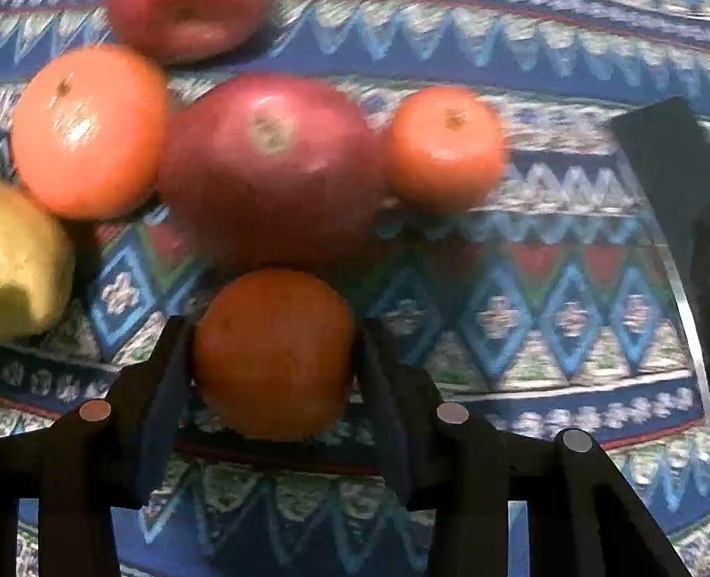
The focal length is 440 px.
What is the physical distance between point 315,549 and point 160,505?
0.055 meters

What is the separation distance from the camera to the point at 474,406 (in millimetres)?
150

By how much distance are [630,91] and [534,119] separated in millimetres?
71

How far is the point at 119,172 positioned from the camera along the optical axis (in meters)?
0.120

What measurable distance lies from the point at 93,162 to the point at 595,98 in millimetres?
221

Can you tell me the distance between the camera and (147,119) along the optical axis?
0.121 meters

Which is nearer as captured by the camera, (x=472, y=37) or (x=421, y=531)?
(x=421, y=531)

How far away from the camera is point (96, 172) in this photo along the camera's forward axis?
116mm

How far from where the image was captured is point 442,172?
0.439 ft

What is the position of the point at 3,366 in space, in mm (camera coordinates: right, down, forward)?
(-140, 39, 135)

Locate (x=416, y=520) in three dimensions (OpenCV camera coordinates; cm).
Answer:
(2.4, 7.9, 13.3)

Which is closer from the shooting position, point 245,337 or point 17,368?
point 245,337

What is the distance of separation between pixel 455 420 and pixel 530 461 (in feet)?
0.060

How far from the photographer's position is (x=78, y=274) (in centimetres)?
14.9

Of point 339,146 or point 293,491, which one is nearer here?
point 339,146

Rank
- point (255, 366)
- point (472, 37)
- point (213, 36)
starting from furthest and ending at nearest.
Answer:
point (472, 37) → point (213, 36) → point (255, 366)

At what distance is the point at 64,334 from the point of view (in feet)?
0.470

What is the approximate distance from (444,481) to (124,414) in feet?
0.197

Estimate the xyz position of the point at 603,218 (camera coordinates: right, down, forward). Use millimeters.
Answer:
(111, -26, 169)

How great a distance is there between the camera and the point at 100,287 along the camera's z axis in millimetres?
149

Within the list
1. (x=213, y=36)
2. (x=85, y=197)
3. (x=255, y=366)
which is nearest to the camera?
(x=255, y=366)

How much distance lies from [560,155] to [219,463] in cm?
18.3

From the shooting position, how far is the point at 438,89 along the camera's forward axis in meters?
0.136
